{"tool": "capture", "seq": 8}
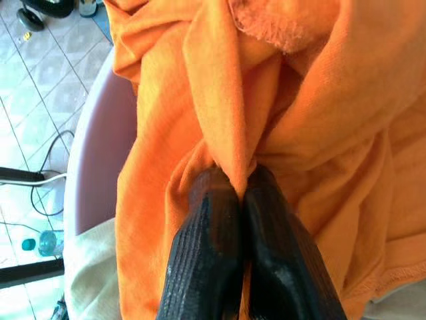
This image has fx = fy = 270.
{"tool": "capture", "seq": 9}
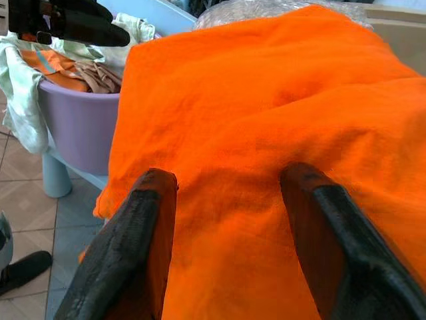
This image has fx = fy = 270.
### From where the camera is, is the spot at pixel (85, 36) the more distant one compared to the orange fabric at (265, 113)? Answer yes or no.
yes

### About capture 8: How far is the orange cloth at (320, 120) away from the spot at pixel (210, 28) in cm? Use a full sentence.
The straight-line distance between the orange cloth at (320, 120) and the spot at pixel (210, 28) is 3.9 cm.

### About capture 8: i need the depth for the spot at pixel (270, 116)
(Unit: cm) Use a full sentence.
The spot at pixel (270, 116) appears at a camera distance of 8.2 cm.

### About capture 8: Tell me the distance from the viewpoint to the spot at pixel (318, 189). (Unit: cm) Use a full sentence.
The estimated depth of the spot at pixel (318, 189) from the camera is 9.7 cm.

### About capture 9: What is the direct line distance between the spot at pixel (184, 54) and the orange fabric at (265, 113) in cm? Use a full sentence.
The estimated distance from the orange fabric at (265, 113) to the spot at pixel (184, 54) is 6.9 cm.

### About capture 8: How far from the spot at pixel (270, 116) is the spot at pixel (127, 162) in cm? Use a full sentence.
In the real scene, the spot at pixel (127, 162) and the spot at pixel (270, 116) are separated by 6.5 cm, point to point.

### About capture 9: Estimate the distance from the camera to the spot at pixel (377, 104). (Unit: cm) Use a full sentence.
The spot at pixel (377, 104) has a depth from the camera of 10.2 cm.

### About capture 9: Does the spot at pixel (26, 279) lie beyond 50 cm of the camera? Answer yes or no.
yes

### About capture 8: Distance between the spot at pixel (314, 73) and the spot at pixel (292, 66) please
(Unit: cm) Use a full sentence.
A string stretched from the spot at pixel (314, 73) to the spot at pixel (292, 66) would measure 0.9 cm.

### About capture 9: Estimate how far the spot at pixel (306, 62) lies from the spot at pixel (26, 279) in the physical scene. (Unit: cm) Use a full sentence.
The spot at pixel (26, 279) and the spot at pixel (306, 62) are 92.4 cm apart.

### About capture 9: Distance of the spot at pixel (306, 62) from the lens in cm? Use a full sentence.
The distance between the lens and the spot at pixel (306, 62) is 12.6 cm.

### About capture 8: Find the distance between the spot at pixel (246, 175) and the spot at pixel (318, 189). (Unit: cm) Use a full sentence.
The real-world distance between the spot at pixel (246, 175) and the spot at pixel (318, 189) is approximately 3.8 cm.

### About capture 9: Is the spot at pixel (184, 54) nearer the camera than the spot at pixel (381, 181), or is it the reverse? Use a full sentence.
When the spot at pixel (184, 54) and the spot at pixel (381, 181) are compared by distance to the camera, the closer is the spot at pixel (381, 181).

